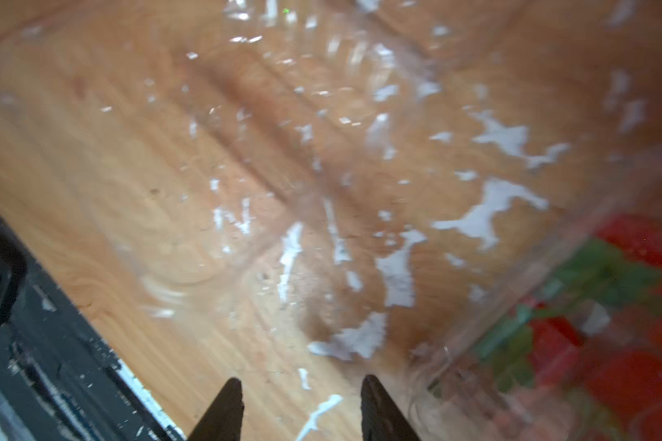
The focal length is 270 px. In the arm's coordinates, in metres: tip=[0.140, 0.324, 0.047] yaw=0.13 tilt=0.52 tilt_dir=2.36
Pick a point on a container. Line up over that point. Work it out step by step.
Container: pixel (556, 385)
Where the gripper would land: (330, 352)
Gap right in the picture ≈ 0.085 m
Gap up in the picture ≈ 0.001 m
Picture right, in the arm's axes = (cos(yaw), sin(yaw)) = (cos(0.13), sin(0.13)) = (0.992, 0.130)
Picture up, in the arm's axes = (-sin(yaw), cos(yaw)) = (-0.130, 0.992)
Move = gap right · picture right + gap up · picture up = 0.085 · (0.992, 0.130) + 0.001 · (-0.130, 0.992) = (0.084, 0.012) m
Target = tip + move = (0.140, 0.324) + (0.084, 0.012) = (0.224, 0.336) m
Distance to move = √(0.084² + 0.012²) = 0.085 m
Lined up to begin with (within 0.02 m)? 0.085 ≥ 0.02, so no
